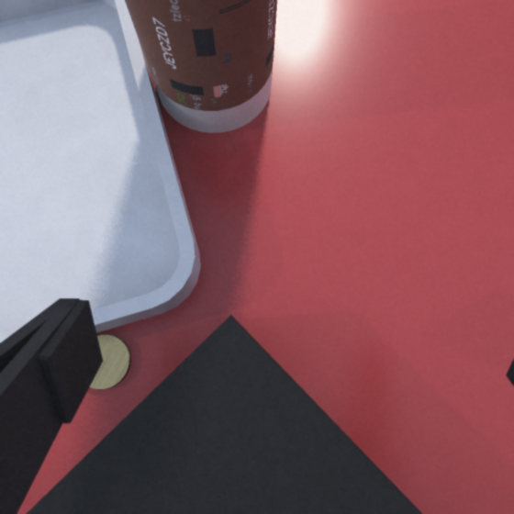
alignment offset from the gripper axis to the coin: left: 0.063 m and down: 0.042 m
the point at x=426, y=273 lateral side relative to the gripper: right
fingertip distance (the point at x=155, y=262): 0.079 m
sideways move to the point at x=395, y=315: right: 0.039 m
